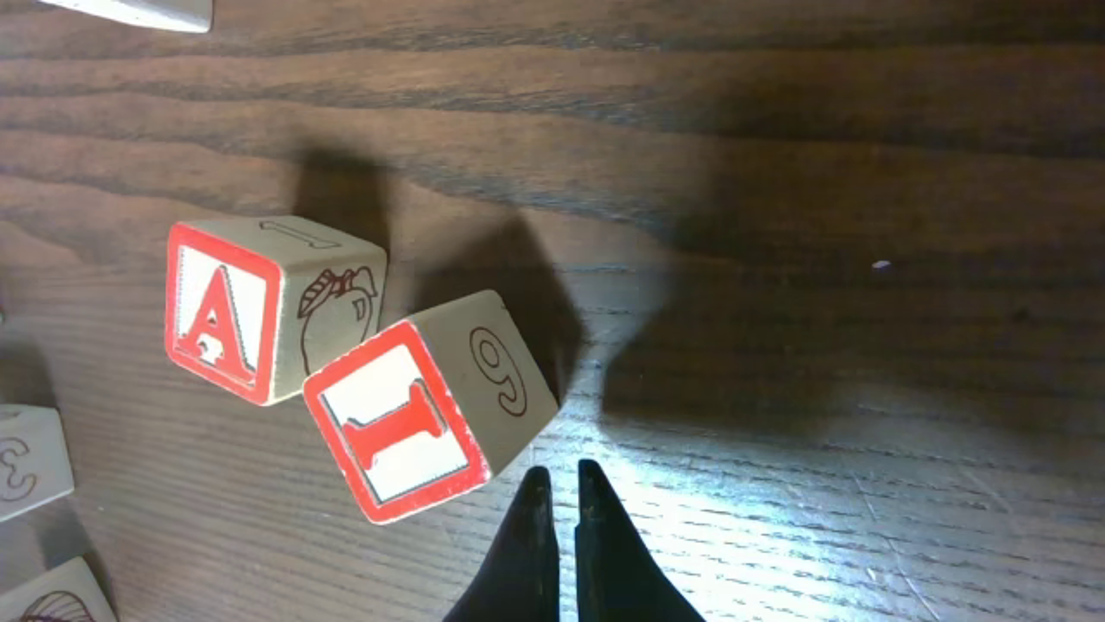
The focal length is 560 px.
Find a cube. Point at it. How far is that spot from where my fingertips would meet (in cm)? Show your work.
Where the fingertips would meet: pixel (545, 514), depth ≈ 9.5 cm
Cube: pixel (37, 472), depth ≈ 18.0 cm
Ahead = object depth − fingertip depth = 18.0 − 9.5 = 8.5 cm
Right of the fingertips ≈ -16.5 cm
Down from the fingertips ≈ 1.9 cm
Total distance = √(ahead² + right² + down²) = √(8.5² + (-16.5)² + 1.9²) = 18.7 cm
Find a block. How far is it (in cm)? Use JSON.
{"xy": [273, 284], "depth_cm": 9.8}
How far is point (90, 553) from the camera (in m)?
0.194
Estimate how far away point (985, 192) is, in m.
0.083
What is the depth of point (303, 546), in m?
0.152
